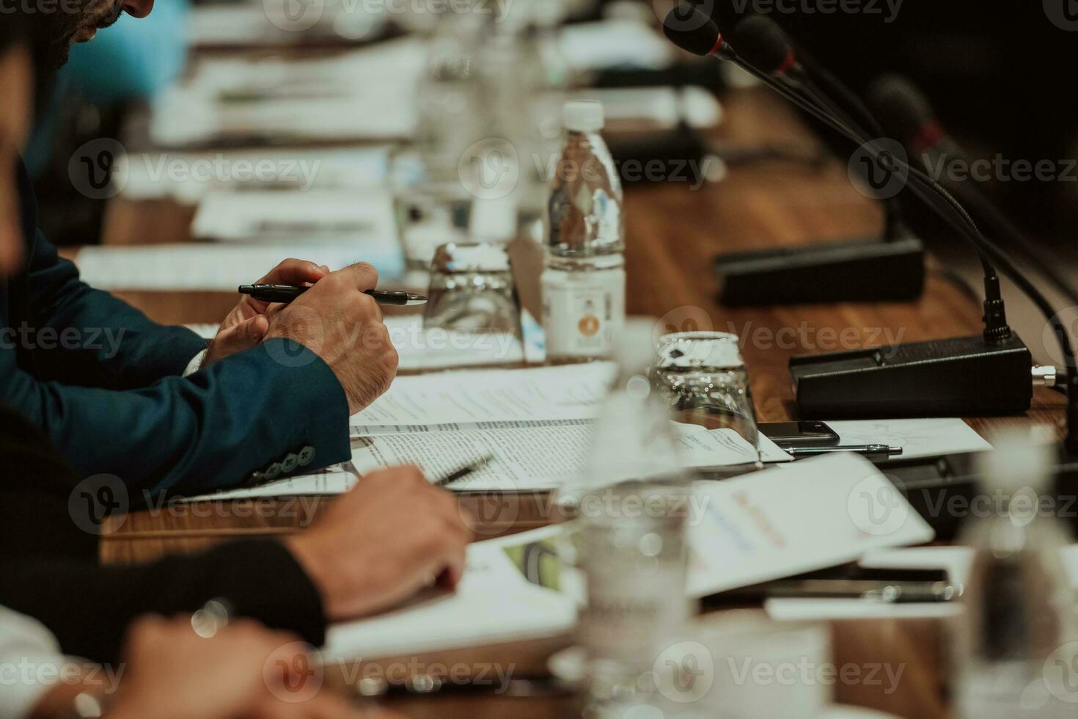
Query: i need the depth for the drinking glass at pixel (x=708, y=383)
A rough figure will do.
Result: 124 cm
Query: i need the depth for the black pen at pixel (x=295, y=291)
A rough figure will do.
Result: 130 cm
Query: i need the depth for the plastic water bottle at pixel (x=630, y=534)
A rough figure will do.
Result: 94 cm
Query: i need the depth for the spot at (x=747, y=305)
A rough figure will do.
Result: 160 cm
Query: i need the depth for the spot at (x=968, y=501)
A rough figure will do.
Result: 109 cm
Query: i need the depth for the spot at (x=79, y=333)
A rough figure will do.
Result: 138 cm
